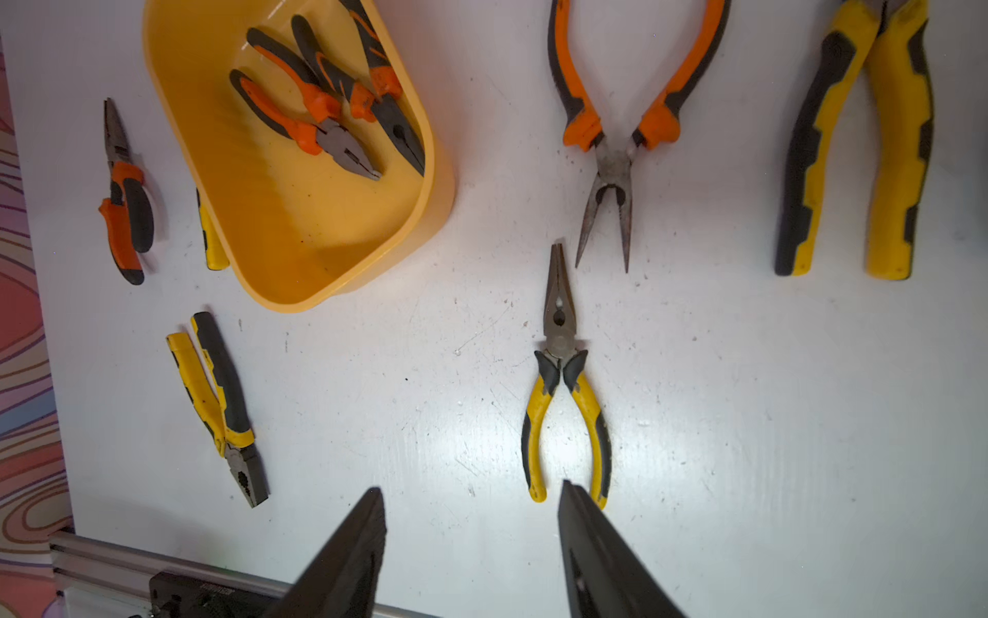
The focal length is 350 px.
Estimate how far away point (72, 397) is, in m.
0.421
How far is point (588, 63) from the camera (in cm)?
22.2
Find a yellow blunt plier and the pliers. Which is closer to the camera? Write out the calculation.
Yellow blunt plier: at (221, 408), depth ≈ 32.0 cm
Pliers: at (656, 130), depth ≈ 19.5 cm
Comparison: 19.5 < 32.0
Answer: pliers
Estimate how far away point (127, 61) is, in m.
0.351
